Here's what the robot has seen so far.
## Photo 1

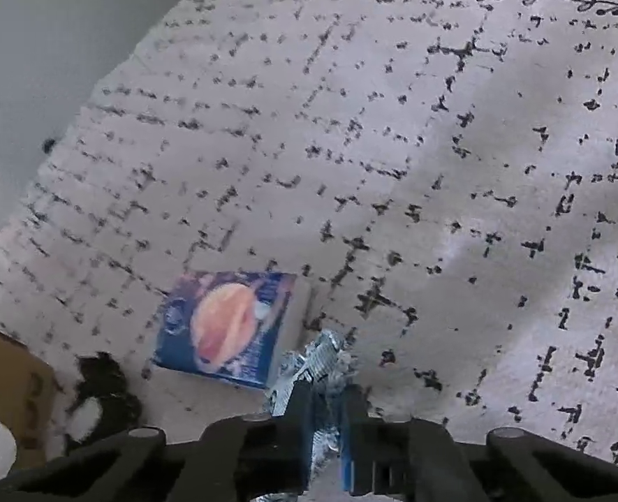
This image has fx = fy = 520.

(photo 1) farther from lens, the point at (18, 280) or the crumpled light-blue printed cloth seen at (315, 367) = point at (18, 280)
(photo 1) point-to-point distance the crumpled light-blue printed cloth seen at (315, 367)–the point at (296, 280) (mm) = 90
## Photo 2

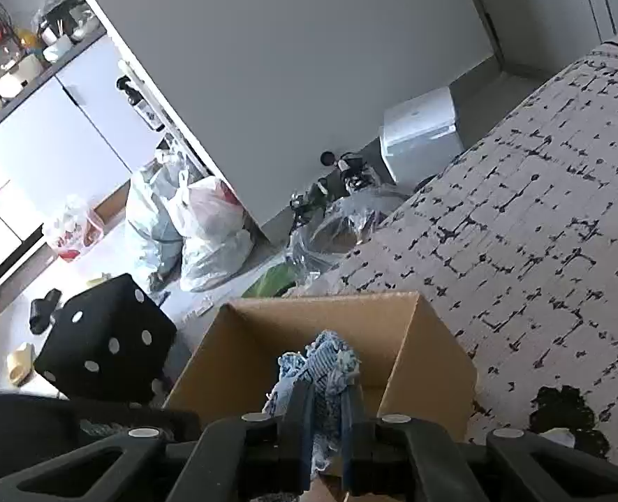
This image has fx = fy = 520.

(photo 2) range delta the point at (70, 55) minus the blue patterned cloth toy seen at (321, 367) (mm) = 1951
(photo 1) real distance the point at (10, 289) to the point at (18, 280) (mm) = 10
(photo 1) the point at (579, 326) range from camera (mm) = 171
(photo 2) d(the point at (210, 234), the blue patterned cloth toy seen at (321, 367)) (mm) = 1294
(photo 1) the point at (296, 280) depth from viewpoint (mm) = 226
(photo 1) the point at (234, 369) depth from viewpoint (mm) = 216
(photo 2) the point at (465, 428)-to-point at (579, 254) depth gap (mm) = 60
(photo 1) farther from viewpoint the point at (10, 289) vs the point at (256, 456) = point at (10, 289)
